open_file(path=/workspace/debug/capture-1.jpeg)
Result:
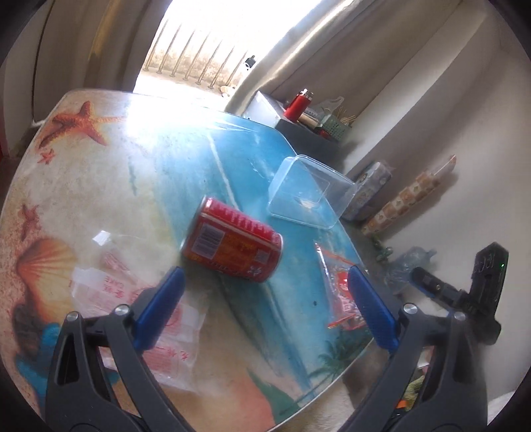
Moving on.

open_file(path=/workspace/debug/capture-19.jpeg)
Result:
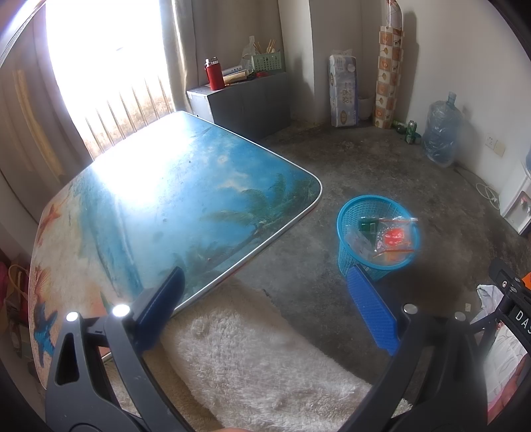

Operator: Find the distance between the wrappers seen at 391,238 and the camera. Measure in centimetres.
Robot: ~50.6 centimeters
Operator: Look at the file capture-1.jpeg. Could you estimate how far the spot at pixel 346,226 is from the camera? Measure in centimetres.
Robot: ~154.5 centimeters
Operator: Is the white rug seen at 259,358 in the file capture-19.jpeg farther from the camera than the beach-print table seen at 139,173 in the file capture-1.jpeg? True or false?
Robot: False
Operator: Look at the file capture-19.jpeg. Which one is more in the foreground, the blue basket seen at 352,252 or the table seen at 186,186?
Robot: The table
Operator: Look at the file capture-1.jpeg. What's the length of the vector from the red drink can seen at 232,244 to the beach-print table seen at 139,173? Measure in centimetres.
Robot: ~16.9 centimeters
